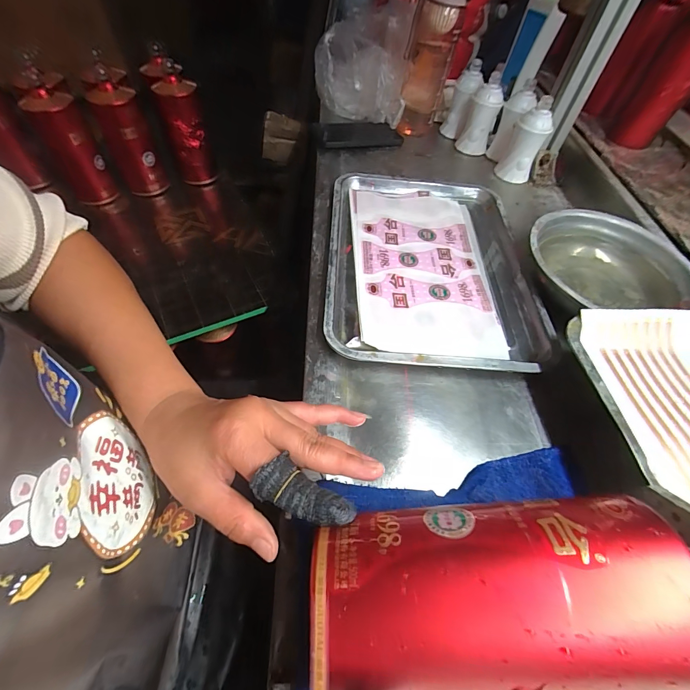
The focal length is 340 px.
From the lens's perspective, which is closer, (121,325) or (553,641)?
(553,641)

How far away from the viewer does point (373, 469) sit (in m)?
0.217

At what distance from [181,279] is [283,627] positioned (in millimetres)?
536

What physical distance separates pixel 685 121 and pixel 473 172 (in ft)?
1.647

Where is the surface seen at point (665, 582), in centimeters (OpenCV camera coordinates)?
(13.8, 10.2, 14.8)

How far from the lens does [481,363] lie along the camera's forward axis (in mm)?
353

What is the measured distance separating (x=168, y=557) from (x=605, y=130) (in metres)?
0.959

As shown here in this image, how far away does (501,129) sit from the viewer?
62.6 cm

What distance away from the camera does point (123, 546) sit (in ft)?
0.687

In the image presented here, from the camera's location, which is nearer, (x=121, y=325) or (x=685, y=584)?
(x=685, y=584)

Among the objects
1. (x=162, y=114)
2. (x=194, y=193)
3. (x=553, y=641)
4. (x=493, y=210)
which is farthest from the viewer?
(x=194, y=193)

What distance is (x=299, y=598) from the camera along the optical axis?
9.12 inches

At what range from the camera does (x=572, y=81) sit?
53.0 cm

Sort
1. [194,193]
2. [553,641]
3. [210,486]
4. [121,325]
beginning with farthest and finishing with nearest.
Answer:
[194,193]
[121,325]
[210,486]
[553,641]

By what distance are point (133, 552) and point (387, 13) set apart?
36.15 inches

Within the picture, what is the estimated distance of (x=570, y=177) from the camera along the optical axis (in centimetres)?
68.2

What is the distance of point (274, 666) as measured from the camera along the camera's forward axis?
211mm

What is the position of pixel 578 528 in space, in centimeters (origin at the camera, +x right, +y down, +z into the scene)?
(11.4, 9.0, 16.8)

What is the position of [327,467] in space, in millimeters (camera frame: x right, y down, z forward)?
(-11, 76, 215)

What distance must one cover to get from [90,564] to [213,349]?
0.429 metres

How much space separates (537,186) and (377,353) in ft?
1.627

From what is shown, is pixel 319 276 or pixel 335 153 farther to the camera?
pixel 335 153

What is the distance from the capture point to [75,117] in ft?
2.134
